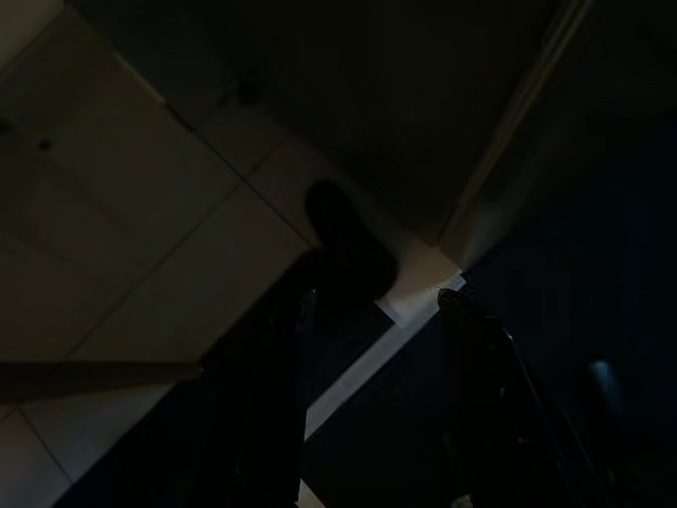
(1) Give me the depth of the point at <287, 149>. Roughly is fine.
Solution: ~730 millimetres.
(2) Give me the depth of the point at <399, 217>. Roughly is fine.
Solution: ~670 millimetres.
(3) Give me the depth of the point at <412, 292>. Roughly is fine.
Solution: ~657 millimetres.
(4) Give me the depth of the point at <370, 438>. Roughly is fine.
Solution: ~621 millimetres.
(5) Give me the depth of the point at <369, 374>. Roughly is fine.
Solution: ~640 millimetres.
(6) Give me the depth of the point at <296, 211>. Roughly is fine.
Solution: ~707 millimetres.
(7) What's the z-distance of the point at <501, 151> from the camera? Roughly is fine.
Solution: ~289 millimetres.
